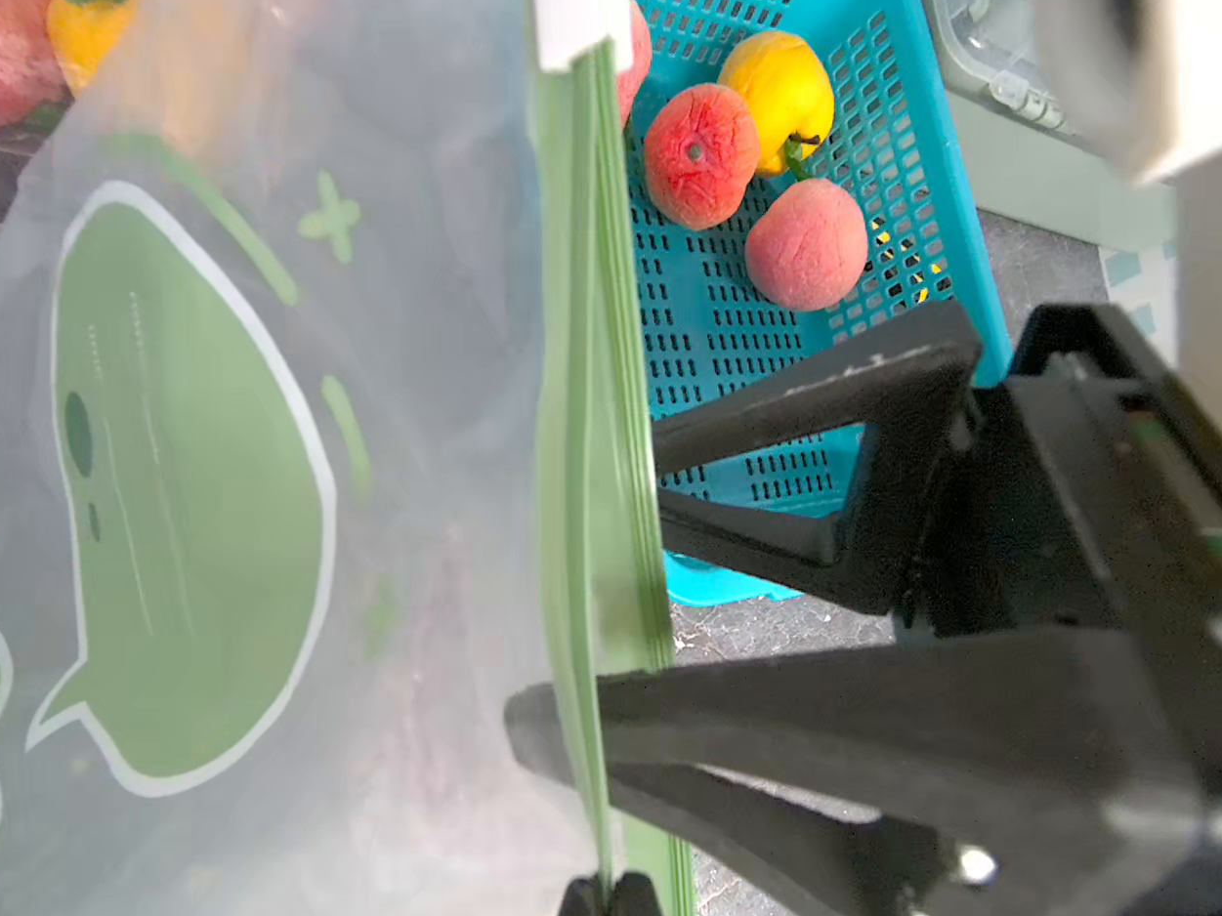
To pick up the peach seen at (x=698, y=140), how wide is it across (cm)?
It's about 6.2 centimetres across.
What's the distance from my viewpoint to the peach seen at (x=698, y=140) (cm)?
The peach seen at (x=698, y=140) sits about 35.2 centimetres away.
